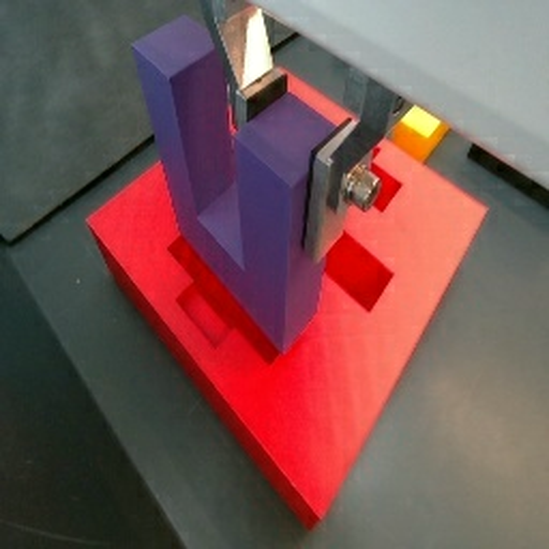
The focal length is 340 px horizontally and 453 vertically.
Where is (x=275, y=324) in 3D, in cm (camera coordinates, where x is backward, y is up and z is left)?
(-17.9, -1.9, -0.4)

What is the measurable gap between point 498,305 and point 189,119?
288 millimetres

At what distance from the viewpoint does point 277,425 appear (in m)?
0.194

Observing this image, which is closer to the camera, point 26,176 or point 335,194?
point 335,194

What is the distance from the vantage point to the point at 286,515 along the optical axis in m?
0.220

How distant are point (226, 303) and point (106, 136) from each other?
0.715 ft

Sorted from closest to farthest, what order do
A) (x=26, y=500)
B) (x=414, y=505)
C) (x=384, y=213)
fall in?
(x=26, y=500) → (x=414, y=505) → (x=384, y=213)

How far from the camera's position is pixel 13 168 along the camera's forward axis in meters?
0.310

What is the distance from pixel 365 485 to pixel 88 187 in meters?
0.334

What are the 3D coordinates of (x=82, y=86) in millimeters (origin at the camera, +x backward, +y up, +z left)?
(-338, 145, 188)

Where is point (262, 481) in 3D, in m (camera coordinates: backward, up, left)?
(-0.229, -0.105, 0.004)

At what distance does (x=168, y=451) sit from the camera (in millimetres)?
236

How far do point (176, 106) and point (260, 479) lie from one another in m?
0.183

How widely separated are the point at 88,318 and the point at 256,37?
0.235 metres

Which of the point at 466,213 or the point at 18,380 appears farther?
the point at 466,213

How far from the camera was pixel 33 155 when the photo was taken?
0.317 m

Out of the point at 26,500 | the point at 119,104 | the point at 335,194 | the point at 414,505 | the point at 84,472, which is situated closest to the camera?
the point at 335,194

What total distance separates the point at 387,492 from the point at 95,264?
0.279 meters

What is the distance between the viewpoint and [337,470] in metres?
0.184

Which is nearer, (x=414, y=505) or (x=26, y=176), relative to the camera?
(x=414, y=505)

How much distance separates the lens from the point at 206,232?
194 mm

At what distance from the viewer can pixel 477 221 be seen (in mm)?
267

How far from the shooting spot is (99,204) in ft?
1.114
